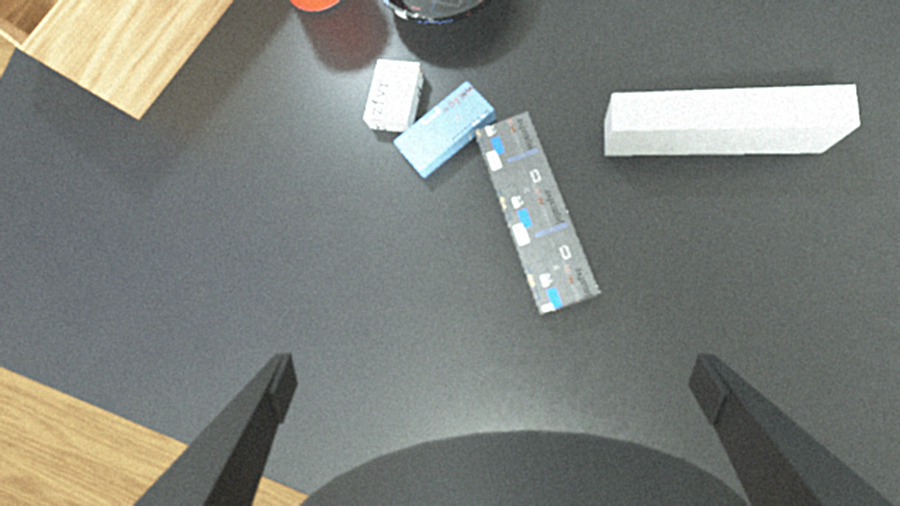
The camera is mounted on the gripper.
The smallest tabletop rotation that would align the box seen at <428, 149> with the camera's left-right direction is 38 deg.
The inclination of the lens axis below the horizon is 74 deg.
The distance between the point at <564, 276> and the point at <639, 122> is 0.126m.
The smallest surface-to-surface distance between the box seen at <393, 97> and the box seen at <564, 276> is 0.062m.
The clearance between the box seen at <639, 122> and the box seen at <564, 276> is 0.048m.
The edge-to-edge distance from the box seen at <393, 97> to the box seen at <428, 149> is 0.005m.
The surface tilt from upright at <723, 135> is 0 deg.
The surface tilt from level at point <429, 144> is 0 deg.
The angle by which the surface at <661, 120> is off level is 1 deg.
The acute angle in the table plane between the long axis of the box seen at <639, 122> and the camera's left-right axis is 4 deg.
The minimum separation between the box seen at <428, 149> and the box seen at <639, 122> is 0.093m.
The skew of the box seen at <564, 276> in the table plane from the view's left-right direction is 72 deg.
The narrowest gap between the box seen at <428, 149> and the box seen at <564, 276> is 0.005m.
